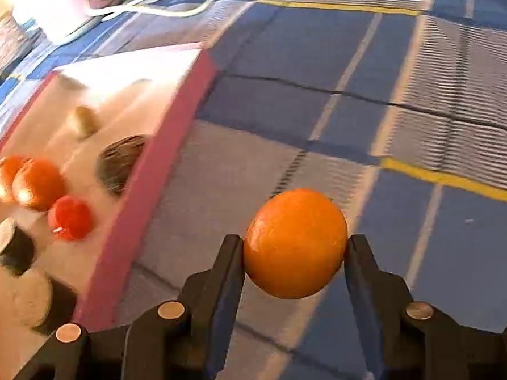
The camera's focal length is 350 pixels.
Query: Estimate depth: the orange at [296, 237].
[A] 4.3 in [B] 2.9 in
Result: A
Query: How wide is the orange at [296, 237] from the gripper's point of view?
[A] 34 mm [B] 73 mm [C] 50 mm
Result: A
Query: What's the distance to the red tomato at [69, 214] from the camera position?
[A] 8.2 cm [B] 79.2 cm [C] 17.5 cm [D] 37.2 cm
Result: C
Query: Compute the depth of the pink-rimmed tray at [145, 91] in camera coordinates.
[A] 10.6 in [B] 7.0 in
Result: A
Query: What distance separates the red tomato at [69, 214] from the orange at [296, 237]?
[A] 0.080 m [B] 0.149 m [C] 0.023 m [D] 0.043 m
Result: B
